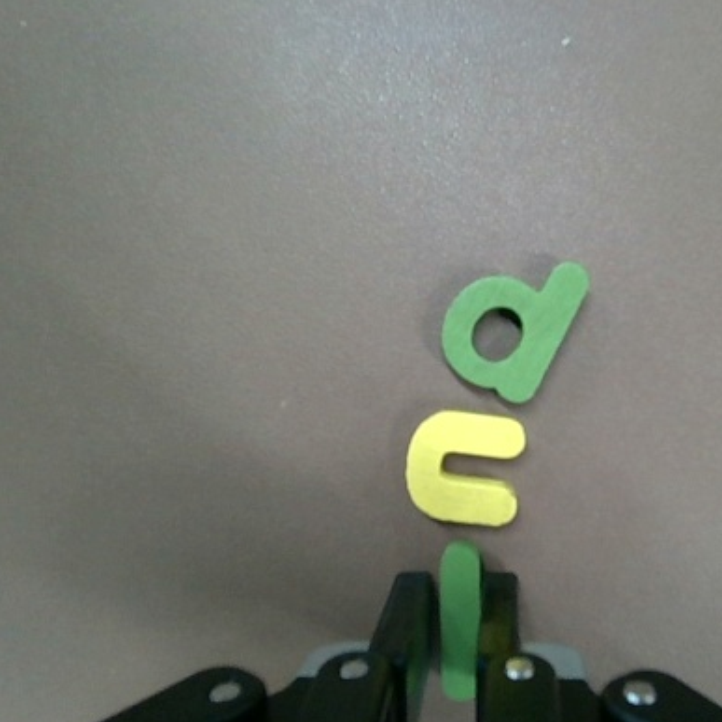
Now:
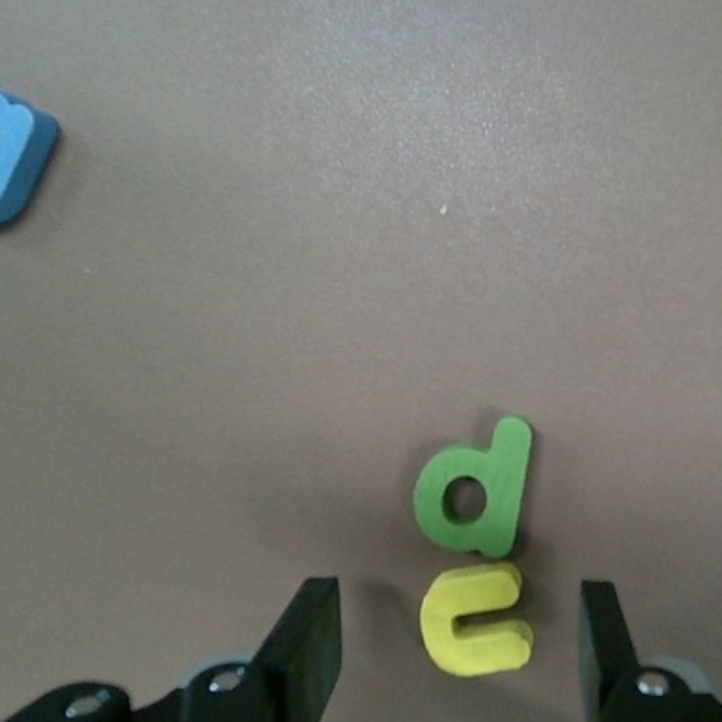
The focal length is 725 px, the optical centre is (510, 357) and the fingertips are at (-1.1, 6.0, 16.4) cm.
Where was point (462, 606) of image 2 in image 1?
[458, 444]
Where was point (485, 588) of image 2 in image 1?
[489, 433]
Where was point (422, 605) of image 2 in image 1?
[417, 429]
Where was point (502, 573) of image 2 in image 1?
[512, 423]
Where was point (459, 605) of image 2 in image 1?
[456, 442]
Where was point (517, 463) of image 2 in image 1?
[565, 312]
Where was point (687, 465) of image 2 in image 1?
out of view
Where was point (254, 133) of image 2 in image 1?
out of view
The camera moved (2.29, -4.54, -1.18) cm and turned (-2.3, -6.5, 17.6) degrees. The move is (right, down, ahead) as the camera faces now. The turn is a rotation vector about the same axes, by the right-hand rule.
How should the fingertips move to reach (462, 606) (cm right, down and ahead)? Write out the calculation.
Same point in image 1: (458, 444)
Lens distortion: small
Without the rotation = (458, 444) rotated by (2.3, 6.5, -17.6) degrees = (563, 414)
Shift in y = 414 - 606 = -192 px
Pixels from centre = 414 - 357 = 57 px
Depth = (focal length * move down - pixels from centre * move ahead) / shift = (725 * (-4.54) - 57 * (-1.18)) / (-192) = (-3291.5 - (-67.26)) / (-192) = -3224.24 / (-192) = 16.8 cm
Right of the camera = (x - centre x) * depth / focal length = (462 - 510) * 16.8 / 725 = -1.1 cm
Down from the camera = (y - centre y) * depth / focal length = (606 - 357) * 16.8 / 725 = 5.8 cm
Offset = (right, down, depth) - fingertips = (-1.1, 5.8, 16.8) - (-1.1, 6.0, 16.4) = (0.0, -0.2, 0.4) cm
Between the fingers? yes
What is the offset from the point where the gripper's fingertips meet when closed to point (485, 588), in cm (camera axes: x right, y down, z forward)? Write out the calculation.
Same point in image 1: (489, 433)
Lens distortion: small
Without the rotation = (489, 433) rotated by (2.3, 6.5, -17.6) degrees = (590, 395)
Shift in y = 395 - 588 = -193 px
Pixels from centre = 395 - 357 = 38 px
Depth = (focal length * move down - pixels from centre * move ahead) / shift = (725 * (-4.54) - 38 * (-1.18)) / (-193) = (-3291.5 - (-44.84)) / (-193) = -3246.66 / (-193) = 16.8 cm
Right of the camera = (x - centre x) * depth / focal length = (485 - 510) * 16.8 / 725 = -0.6 cm
Down from the camera = (y - centre y) * depth / focal length = (588 - 357) * 16.8 / 725 = 5.4 cm
Offset = (right, down, depth) - fingertips = (-0.6, 5.4, 16.8) - (-1.1, 6.0, 16.4) = (0.5, -0.6, 0.4) cm
Between the fingers? yes
